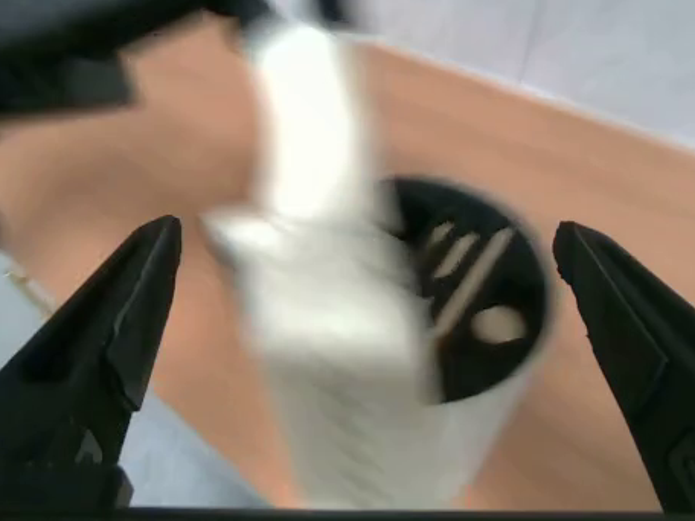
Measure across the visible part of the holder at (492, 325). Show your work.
Actual size ≈ 5.4 cm
Edge pixels: (432, 335), (549, 317)
Size in the image = √((549 - 432)² + (335 - 317)²) = 118 px
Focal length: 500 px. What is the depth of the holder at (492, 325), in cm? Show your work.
Depth = focal length × actual size / size in the image = 500 × 5.4 / 118 = 22.9 cm
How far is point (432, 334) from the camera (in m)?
0.233
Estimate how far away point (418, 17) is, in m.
0.718
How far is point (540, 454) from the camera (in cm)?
37.4
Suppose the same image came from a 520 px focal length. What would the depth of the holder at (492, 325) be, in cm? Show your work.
Depth = focal length × actual size / size in the image = 520 × 5.4 / 118 = 23.8 cm
